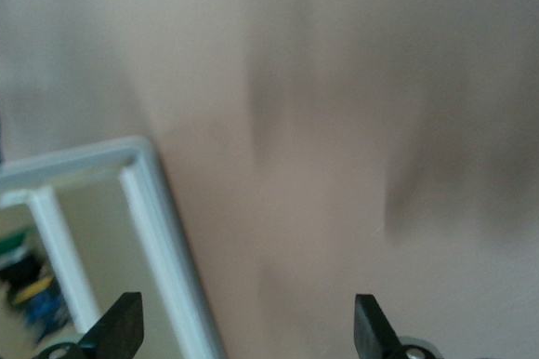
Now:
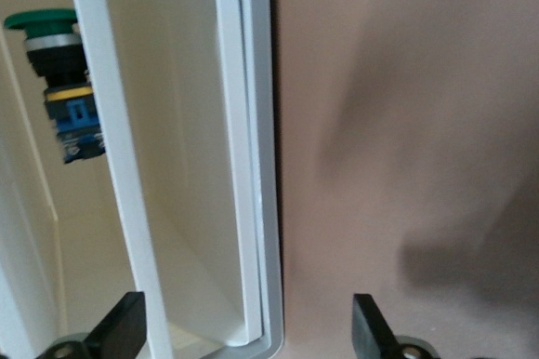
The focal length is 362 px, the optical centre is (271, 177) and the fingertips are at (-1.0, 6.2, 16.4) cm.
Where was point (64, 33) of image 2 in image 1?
[20, 245]
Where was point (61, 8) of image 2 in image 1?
[16, 228]
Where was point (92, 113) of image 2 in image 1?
[53, 295]
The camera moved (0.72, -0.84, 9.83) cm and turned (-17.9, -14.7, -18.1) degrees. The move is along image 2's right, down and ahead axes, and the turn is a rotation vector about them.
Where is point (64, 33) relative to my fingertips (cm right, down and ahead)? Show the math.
In image 1: (20, 245)
Lens distortion: small
Corrected for the turn = (20, 245) rotated by (17.9, 14.7, 18.1) degrees = (144, 72)
Parallax in x = 144 − 64 = 80 px
Pixels from centre = 144 − 271 = -127 px
Depth = (focal length × move right − pixels from centre × move ahead) / parallax = (362 × 0.72 − (-127) × 9.83) / 80 = (260.64 − (-1248.41)) / 80 = 1509.05 / 80 = 18.9 cm
Right of the camera ≈ -11.0 cm
Down from the camera ≈ -7.6 cm
Offset = (right, down, depth) − fingertips = (-11.0, -7.6, 18.9) − (-1.0, 6.2, 16.4) = (-10.0, -13.8, 2.5) cm
Between the fingers? no
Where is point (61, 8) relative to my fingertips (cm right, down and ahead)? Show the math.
In image 1: (16, 228)
Lens distortion: small
Corrected for the turn = (16, 228) rotated by (17.9, 14.7, 18.1) degrees = (143, 55)
Parallax in x = 143 − 61 = 82 px
Pixels from centre = 143 − 271 = -128 px
Depth = (focal length × move right − pixels from centre × move ahead) / parallax = (362 × 0.72 − (-128) × 9.83) / 82 = (260.64 − (-1258.24)) / 82 = 1518.88 / 82 = 18.5 cm
Right of the camera ≈ -10.9 cm
Down from the camera ≈ -8.8 cm
Offset = (right, down, depth) − fingertips = (-10.9, -8.8, 18.5) − (-1.0, 6.2, 16.4) = (-9.9, -15.0, 2.1) cm
Between the fingers? no
